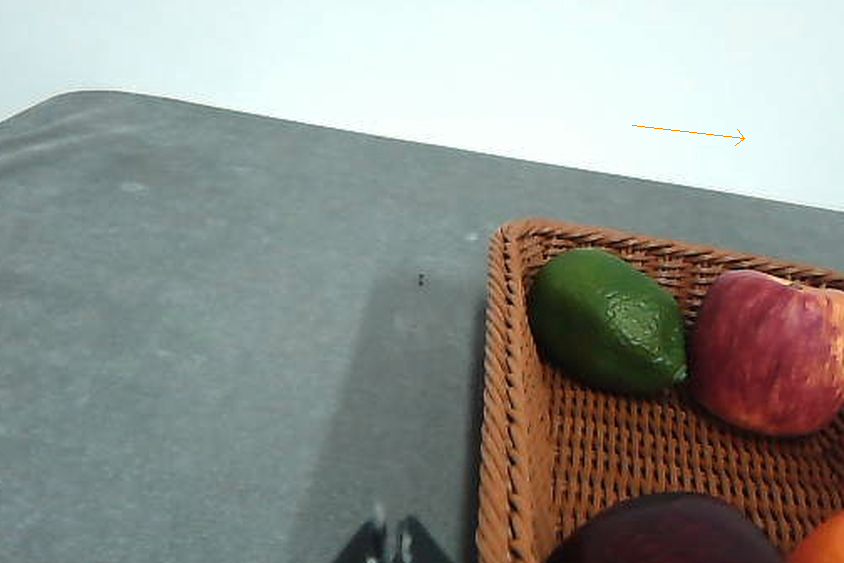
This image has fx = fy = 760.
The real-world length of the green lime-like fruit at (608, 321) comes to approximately 8.3 centimeters.
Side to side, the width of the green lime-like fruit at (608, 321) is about 5.8 centimeters.
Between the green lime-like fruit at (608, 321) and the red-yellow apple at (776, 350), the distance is 6.8 centimeters.
